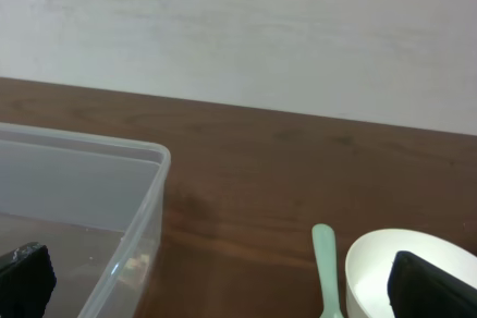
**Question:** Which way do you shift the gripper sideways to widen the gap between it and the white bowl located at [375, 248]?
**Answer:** Left

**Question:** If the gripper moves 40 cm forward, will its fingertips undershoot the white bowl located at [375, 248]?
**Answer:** No

